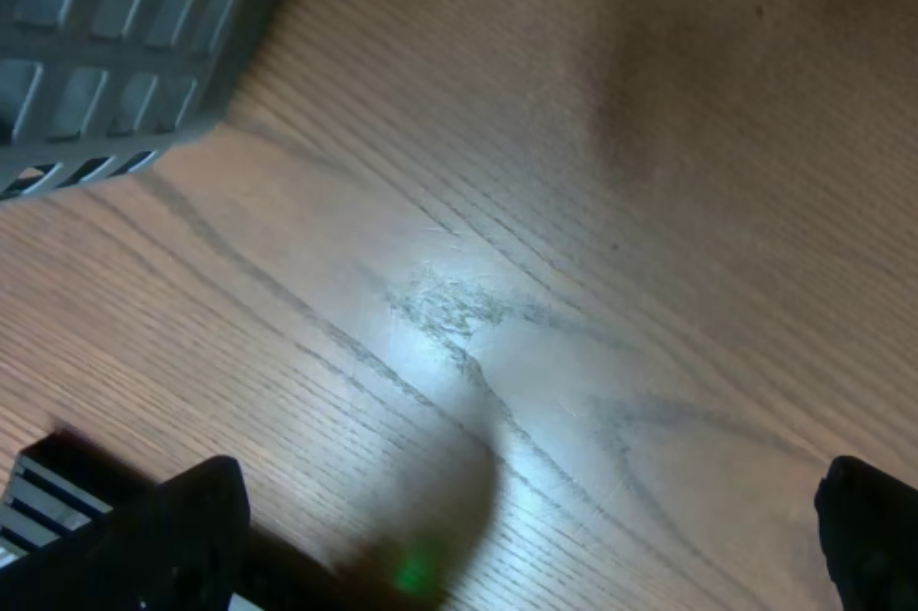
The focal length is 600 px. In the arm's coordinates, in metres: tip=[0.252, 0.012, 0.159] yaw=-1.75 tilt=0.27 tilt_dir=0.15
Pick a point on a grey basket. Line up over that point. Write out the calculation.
Grey basket: at (97, 42)
Spot straight below the gripper: (559, 285)
Error right in the picture: about -0.123 m
Error up in the picture: about 0.083 m
Picture right, in the arm's axes = (cos(yaw), sin(yaw)) = (cos(-1.75), sin(-1.75)) = (-0.178, -0.984)
Picture up, in the arm's axes = (-sin(yaw), cos(yaw)) = (0.984, -0.178)
Move = error right * picture right + error up * picture up = -0.123 * (-0.178, -0.984) + 0.083 * (0.984, -0.178) = (0.104, 0.106) m
Goal = tip + move = (0.252, 0.012) + (0.104, 0.106) = (0.356, 0.118) m
Distance to move = sqrt(0.104^2 + 0.106^2) = 0.148 m
Lined up before the move (within 0.02 m)? 0.148 >= 0.02, so no
